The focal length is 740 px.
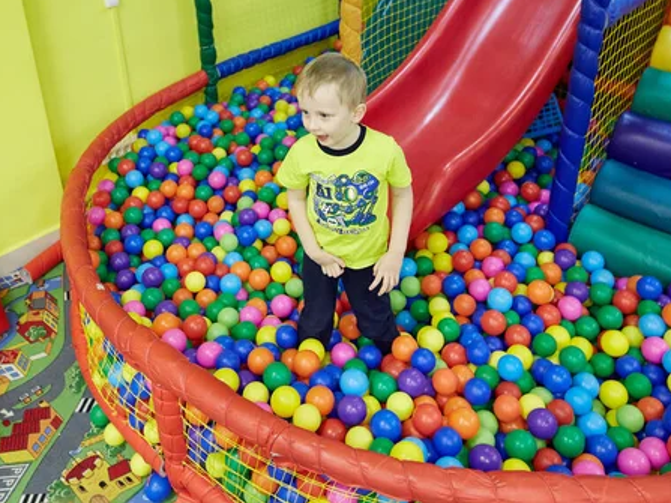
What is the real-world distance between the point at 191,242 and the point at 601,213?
172 centimetres

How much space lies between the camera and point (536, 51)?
10.6ft

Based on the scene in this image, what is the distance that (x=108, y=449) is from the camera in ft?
8.03

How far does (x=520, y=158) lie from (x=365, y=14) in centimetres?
155

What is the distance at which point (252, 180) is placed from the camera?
343 centimetres

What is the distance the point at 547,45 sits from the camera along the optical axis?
324cm

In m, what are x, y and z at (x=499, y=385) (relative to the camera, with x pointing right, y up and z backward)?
(0.54, -0.44, -2.49)

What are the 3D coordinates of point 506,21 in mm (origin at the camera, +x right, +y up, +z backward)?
(764, 1028, -3342)

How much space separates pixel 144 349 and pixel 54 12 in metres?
1.86

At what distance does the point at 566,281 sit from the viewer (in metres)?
2.97

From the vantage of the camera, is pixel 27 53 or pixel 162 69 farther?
pixel 162 69

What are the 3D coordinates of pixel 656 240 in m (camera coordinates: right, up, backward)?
(1.25, 0.04, -2.95)

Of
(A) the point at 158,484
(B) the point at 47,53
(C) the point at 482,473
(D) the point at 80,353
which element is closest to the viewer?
(C) the point at 482,473

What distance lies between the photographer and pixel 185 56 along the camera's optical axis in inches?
154

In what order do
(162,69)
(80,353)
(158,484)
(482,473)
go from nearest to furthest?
(482,473) → (158,484) → (80,353) → (162,69)

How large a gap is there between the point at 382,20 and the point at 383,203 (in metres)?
1.98

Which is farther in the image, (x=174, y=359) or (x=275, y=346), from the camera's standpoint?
(x=275, y=346)

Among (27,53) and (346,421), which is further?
(27,53)

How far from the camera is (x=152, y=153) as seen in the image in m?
3.57

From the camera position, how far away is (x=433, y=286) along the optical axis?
289cm

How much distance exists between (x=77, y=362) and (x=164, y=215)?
2.64 ft

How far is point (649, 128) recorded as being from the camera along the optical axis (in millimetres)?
2983

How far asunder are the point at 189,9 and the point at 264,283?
5.62ft
